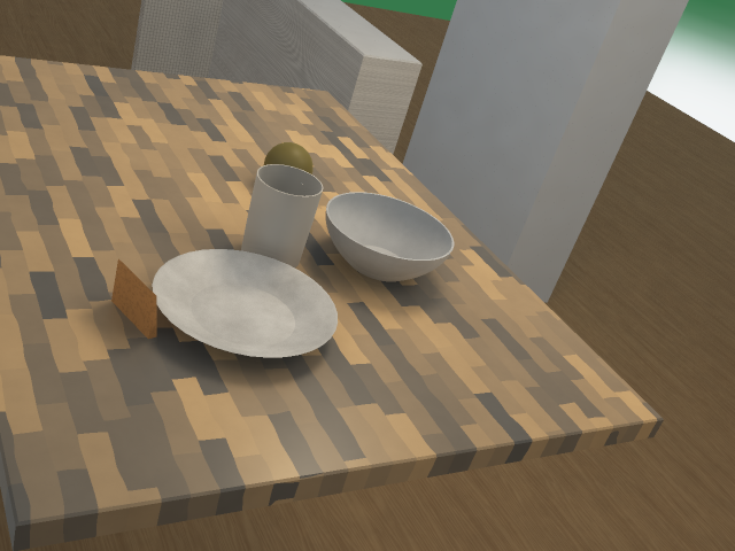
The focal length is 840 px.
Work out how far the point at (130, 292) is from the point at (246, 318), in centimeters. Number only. 12
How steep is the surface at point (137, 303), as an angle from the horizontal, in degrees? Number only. 90
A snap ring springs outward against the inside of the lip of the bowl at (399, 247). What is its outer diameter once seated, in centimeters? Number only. 16
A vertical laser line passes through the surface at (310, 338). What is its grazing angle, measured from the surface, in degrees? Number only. 63
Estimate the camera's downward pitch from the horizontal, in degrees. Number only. 29
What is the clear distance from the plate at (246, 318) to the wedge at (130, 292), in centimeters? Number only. 1
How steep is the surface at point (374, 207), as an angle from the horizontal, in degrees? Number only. 66
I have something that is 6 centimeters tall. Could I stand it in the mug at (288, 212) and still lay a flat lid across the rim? Yes.
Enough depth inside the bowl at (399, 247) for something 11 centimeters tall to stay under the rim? No.
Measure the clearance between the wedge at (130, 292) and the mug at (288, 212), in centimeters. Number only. 18
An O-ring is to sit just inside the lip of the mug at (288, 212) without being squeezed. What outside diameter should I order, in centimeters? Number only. 7
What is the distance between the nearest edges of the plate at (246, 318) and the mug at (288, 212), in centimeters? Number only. 1
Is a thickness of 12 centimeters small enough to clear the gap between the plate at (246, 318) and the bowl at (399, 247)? No.
